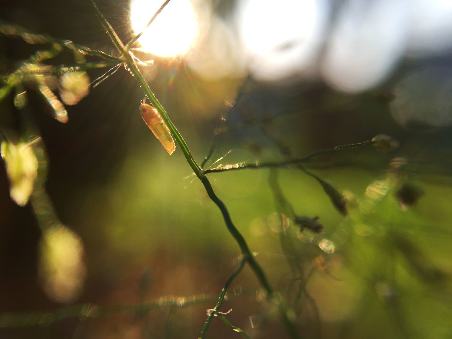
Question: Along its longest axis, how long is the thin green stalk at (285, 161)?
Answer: 1.3 cm.

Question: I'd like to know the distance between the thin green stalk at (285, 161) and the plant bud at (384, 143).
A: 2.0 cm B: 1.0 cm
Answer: B: 1.0 cm

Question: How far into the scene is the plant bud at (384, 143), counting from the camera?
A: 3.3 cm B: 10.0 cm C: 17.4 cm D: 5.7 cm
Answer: A: 3.3 cm

